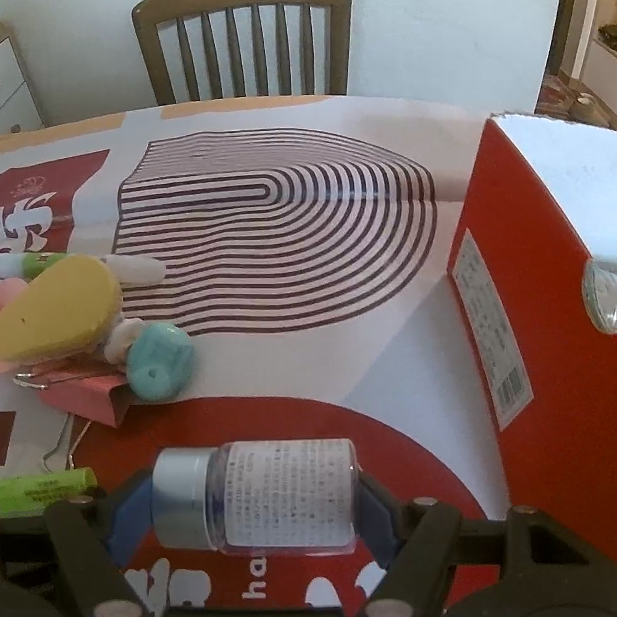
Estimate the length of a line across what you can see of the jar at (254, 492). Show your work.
True size: about 3.3 cm
Edges: (254, 442), (256, 554)
Size in pixels = sqrt((256 - 254)^2 + (554 - 442)^2) = 112 px
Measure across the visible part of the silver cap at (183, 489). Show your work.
True size: about 3.0 cm
Edges: (183, 548), (184, 447)
Size in pixels = sqrt((184 - 183)^2 + (548 - 447)^2) = 101 px
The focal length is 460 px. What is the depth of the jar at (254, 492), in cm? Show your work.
Depth = focal length * true size / size in pixels = 460 * 3.3 / 112 = 13.6 cm
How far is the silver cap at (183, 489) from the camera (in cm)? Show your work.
Depth = focal length * true size / size in pixels = 460 * 3.0 / 101 = 13.7 cm
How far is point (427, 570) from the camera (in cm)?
6.6
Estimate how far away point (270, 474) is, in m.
0.127
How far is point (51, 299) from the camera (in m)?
0.214
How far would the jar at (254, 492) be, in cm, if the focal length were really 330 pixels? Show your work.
Depth = focal length * true size / size in pixels = 330 * 3.3 / 112 = 9.7 cm
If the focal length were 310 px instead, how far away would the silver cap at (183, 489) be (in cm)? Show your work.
Depth = focal length * true size / size in pixels = 310 * 3.0 / 101 = 9.2 cm
